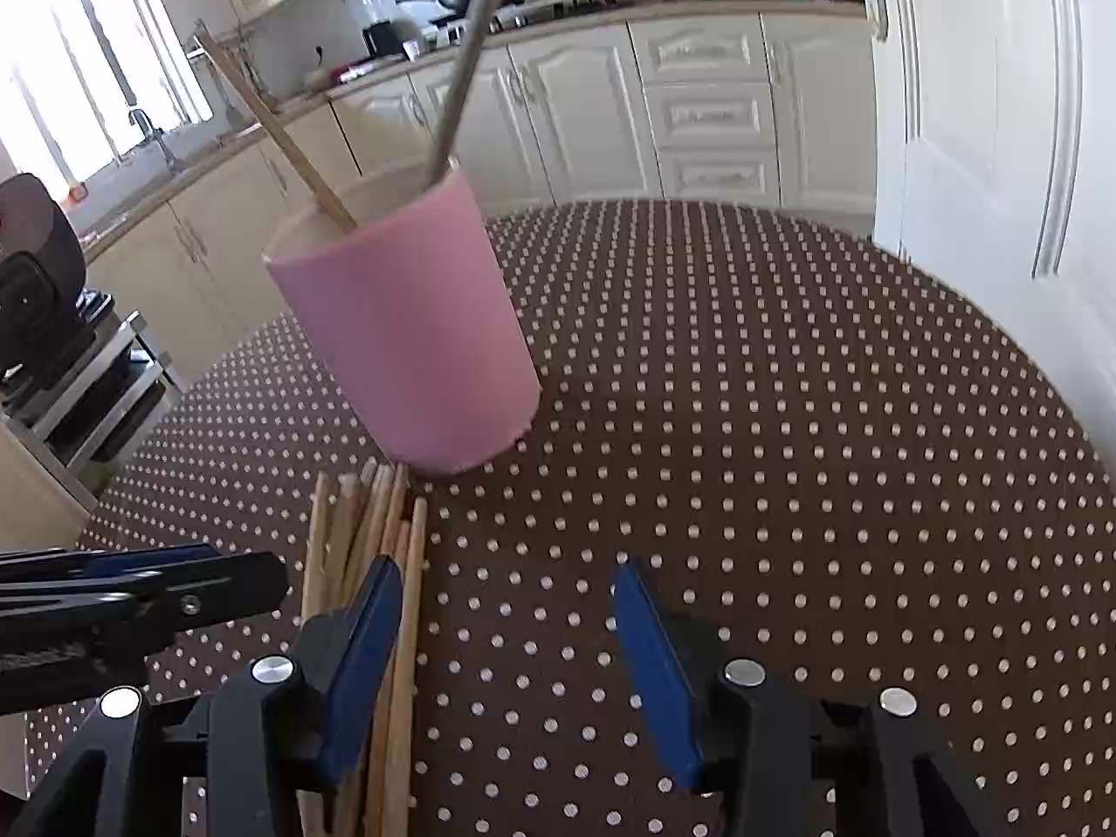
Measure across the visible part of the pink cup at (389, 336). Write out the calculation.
Real size ≈ 7.3 cm
Edges: (323, 365), (505, 286)
Size in the image = sqrt((505 - 323)^2 + (365 - 286)^2) = 198 px
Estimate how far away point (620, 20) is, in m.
1.083
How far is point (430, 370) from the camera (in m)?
0.186
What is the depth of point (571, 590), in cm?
16.8
